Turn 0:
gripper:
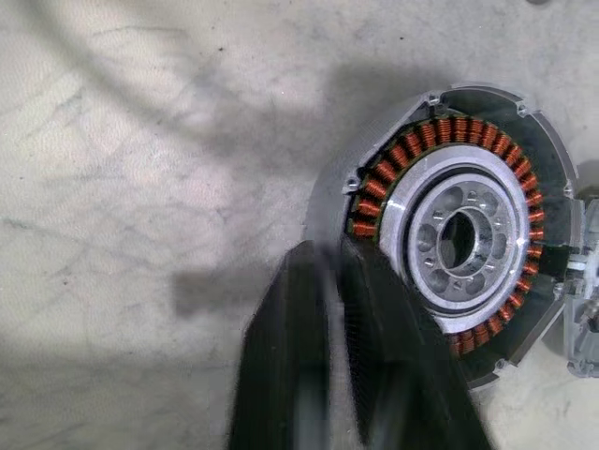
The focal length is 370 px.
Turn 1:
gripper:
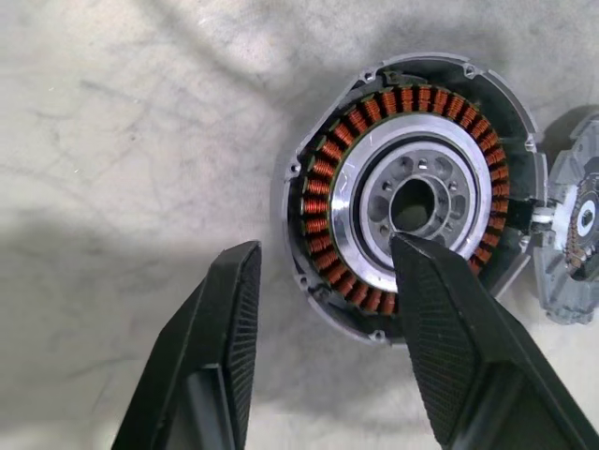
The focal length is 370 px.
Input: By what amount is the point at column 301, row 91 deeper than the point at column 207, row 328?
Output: Approximately 2.3 in.
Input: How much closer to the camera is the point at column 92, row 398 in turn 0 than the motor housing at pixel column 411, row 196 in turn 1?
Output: 1.1 in.
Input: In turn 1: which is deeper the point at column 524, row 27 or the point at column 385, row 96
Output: The point at column 524, row 27.
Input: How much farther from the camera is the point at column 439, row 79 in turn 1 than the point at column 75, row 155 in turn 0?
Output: 1.3 in.
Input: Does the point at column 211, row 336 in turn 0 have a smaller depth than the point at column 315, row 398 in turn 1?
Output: Yes.
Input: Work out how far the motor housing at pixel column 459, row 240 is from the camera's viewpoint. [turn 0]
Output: Approximately 4.6 in.
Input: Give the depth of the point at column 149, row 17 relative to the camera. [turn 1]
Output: Approximately 4.3 in.
